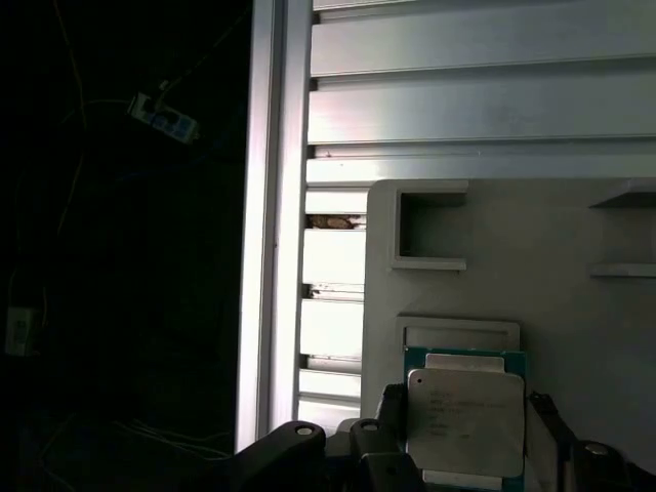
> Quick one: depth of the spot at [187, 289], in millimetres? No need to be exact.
Roughly 1065 millimeters
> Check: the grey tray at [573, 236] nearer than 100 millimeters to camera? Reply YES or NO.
NO
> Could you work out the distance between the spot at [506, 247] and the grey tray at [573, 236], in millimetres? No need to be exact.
Roughly 30 millimeters
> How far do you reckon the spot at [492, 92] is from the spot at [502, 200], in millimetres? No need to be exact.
Roughly 57 millimeters
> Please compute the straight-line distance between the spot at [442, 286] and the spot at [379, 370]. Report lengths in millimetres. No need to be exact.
Roughly 53 millimeters
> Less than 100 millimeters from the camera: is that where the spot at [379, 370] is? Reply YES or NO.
NO
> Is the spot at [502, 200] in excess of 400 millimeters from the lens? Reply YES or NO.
NO
